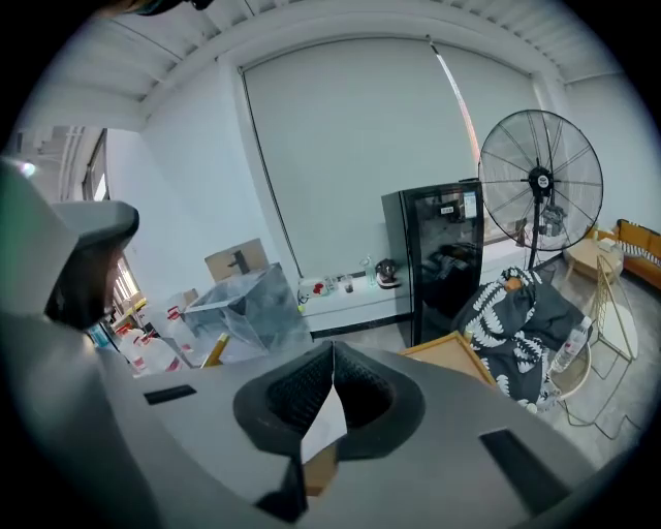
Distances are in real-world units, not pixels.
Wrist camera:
From pixel (390, 303) to pixel (263, 144) it is 164.1 cm.
Along the camera's viewing axis, pixel (198, 277) is 119.2 cm out.
With pixel (413, 237) set to zero depth, pixel (300, 282) sits at 69.8 cm.
For pixel (431, 256) versus pixel (390, 303), closer to the camera is pixel (431, 256).
The estimated depth of pixel (262, 270) from the camera is 100.1 cm.
The photo places pixel (263, 144) at a depth of 98.5 cm.
From pixel (262, 270) to pixel (300, 282) it is 36.8 cm.
